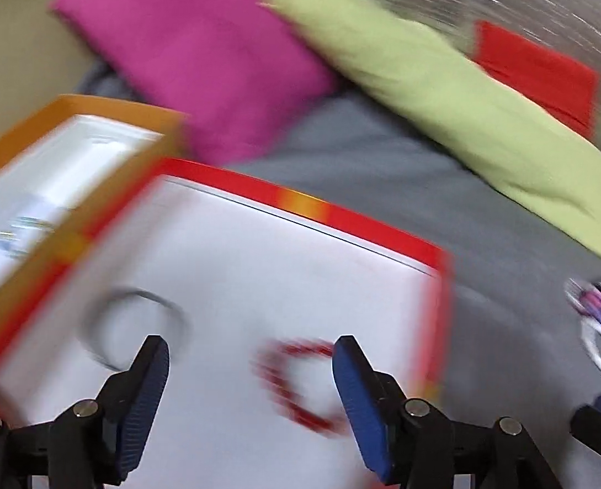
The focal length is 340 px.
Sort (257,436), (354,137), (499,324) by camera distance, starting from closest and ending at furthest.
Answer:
(257,436), (499,324), (354,137)

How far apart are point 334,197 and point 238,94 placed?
0.15 metres

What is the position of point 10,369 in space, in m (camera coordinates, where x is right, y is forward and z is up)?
(-0.203, 0.163, -0.090)

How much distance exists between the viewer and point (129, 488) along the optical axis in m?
0.14

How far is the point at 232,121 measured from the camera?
0.34m

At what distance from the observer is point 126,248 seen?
249 millimetres

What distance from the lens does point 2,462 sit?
0.126 ft

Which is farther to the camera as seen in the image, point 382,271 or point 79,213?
point 382,271

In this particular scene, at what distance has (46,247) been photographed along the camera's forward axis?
7.41 inches

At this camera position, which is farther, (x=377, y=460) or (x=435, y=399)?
(x=435, y=399)

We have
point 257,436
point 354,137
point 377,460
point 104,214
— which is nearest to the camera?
point 377,460

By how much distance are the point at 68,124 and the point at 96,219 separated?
6.73 inches

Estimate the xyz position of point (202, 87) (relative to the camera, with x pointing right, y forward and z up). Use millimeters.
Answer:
(-100, 325, 169)

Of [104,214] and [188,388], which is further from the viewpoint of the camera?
[104,214]

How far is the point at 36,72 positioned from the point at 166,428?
45.9 cm

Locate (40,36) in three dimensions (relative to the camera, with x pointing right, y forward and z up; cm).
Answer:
(-34.9, 30.4, 30.4)

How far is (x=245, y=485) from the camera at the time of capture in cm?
14.9

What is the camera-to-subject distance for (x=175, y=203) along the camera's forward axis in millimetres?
290

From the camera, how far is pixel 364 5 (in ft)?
1.16

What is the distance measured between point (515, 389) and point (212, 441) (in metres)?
0.23

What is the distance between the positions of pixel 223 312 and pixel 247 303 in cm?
1.8

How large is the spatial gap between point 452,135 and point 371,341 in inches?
11.99

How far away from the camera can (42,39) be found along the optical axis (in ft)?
1.01
